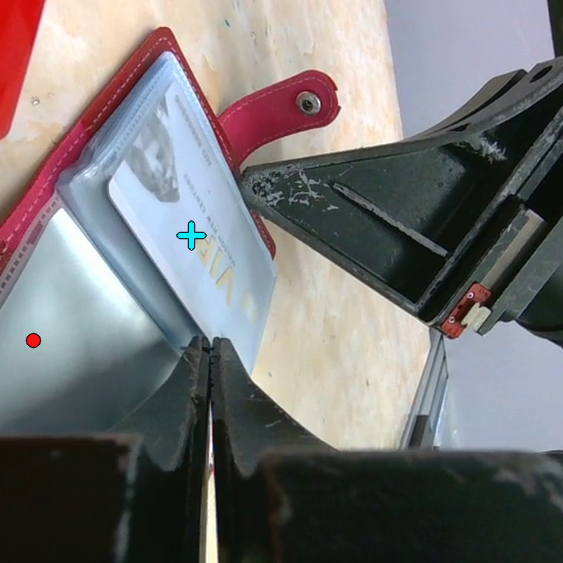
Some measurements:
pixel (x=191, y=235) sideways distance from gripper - 0.5 cm left
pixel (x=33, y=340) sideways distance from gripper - 3.9 cm left
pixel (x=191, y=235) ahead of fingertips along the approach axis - 2.5 cm
